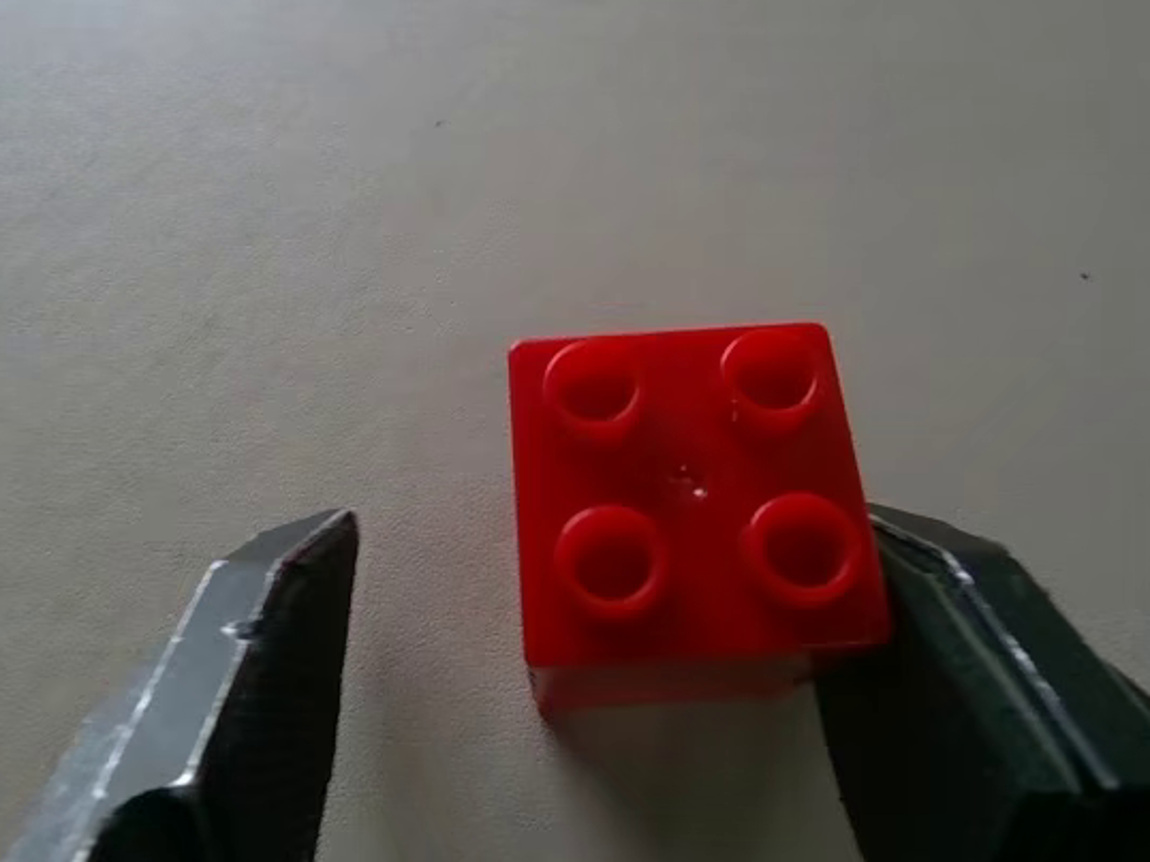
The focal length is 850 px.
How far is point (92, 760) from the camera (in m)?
0.060
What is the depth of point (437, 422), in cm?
11.9
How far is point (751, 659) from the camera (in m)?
0.079
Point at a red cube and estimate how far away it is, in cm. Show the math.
Location: (697, 546)
Edge pixels: (518, 528), (861, 498)
Size in pixels = √((861 − 518)² + (528 − 498)²) = 344 px
Real size ≈ 3.3 cm
Distance from the camera = focal length × real size / size in pixels = 850 × 3.3 / 344 = 8.2 cm
